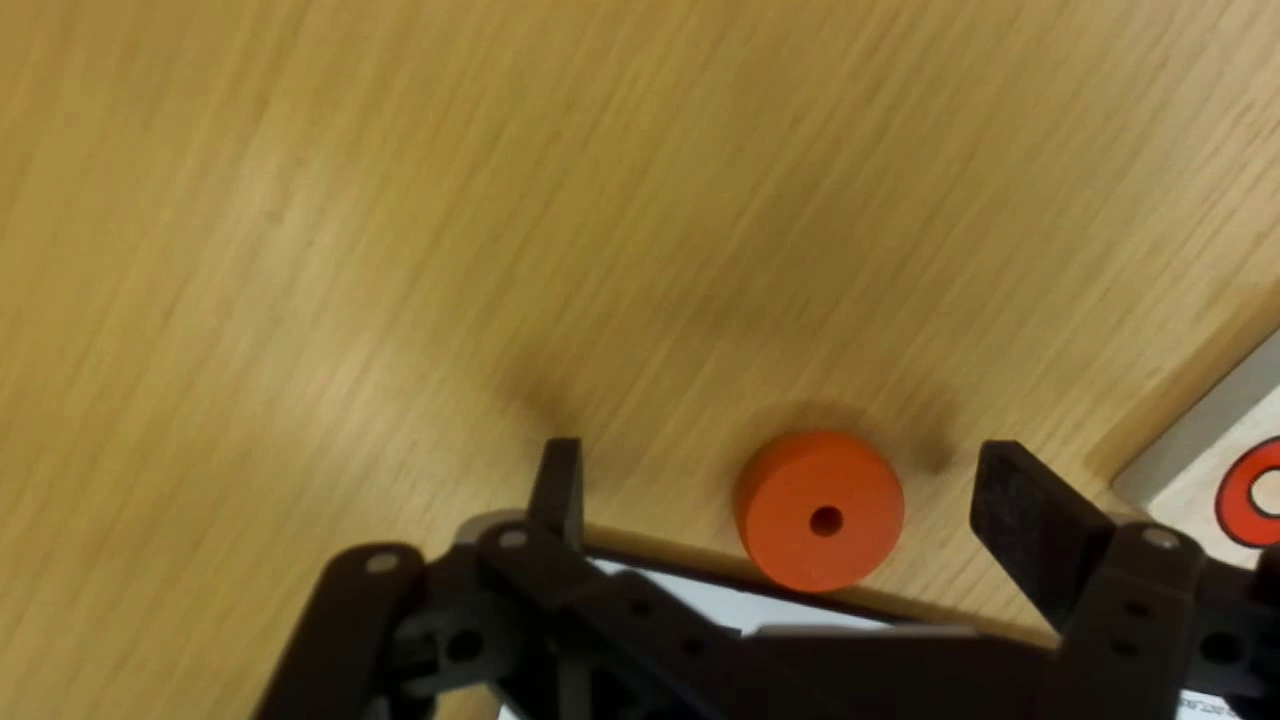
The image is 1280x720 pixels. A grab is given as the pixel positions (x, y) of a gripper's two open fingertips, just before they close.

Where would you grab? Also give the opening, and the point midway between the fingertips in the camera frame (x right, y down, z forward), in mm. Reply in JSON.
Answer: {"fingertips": [[691, 517], [931, 478]], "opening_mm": 56, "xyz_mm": [39, 30, 167]}

